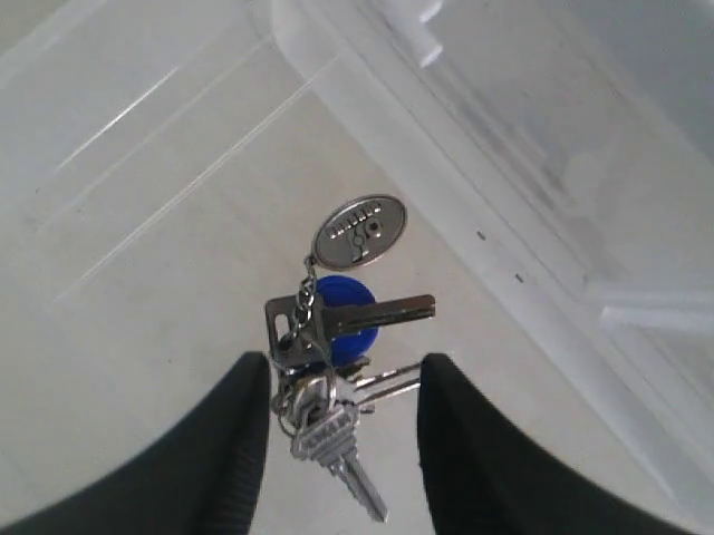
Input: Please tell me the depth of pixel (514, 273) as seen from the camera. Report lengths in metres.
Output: Roughly 0.293m.
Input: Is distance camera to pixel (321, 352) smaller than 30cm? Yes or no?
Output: Yes.
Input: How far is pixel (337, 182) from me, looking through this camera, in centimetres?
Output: Looks like 29.2cm.
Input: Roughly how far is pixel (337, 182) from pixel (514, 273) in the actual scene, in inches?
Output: Around 4.2in, point to point.
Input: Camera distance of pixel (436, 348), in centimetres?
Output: Somewhere near 28.6cm.
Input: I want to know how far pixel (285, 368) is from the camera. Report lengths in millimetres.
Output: Estimated at 197mm.
